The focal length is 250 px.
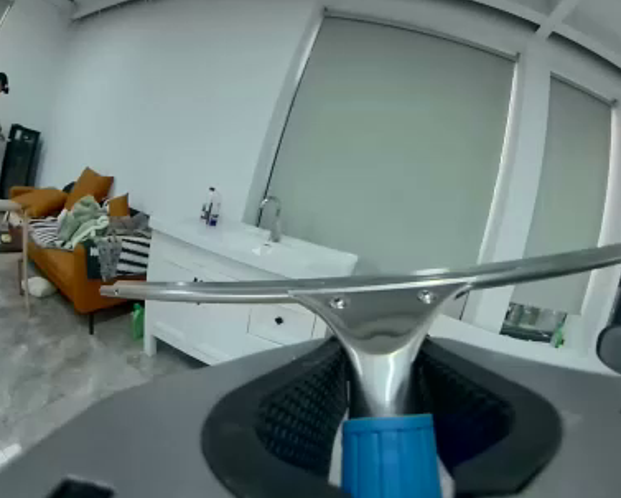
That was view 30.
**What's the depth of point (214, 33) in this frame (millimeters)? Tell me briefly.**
The camera is 1624 millimetres from point (214, 33).

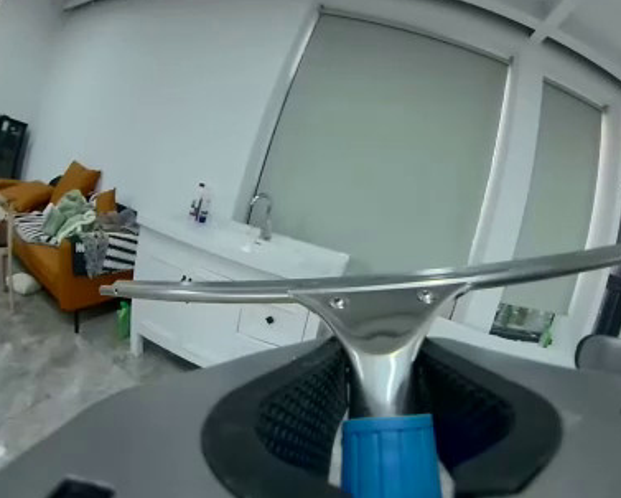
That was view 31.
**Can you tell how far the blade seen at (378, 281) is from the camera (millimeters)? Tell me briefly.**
I'd estimate 120 millimetres.

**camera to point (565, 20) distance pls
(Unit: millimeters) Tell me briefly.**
I'd say 701 millimetres.

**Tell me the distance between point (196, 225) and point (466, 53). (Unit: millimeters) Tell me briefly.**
Best guess: 2266 millimetres.

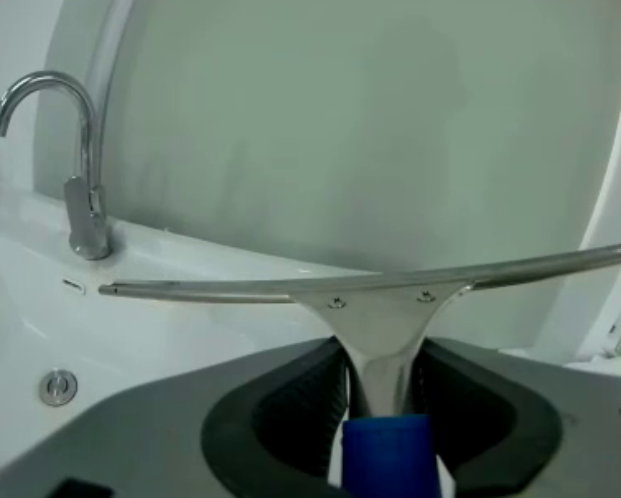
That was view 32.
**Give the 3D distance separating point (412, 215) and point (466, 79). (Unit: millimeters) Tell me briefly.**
371 millimetres or so.

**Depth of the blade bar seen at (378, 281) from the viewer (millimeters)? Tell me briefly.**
Depth: 114 millimetres.

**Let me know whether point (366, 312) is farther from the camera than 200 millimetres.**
No

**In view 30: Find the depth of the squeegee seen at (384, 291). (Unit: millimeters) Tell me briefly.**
Estimated at 115 millimetres.

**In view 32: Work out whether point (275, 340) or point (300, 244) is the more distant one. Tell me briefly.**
The farther one is point (300, 244).

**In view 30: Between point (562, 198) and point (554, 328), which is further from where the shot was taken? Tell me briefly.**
Point (554, 328), I'd say.

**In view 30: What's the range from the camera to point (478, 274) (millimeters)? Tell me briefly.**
That's 110 millimetres.

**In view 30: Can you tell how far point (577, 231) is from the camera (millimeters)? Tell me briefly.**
Approximately 1196 millimetres.

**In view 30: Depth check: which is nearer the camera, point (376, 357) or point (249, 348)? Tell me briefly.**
That would be point (376, 357).

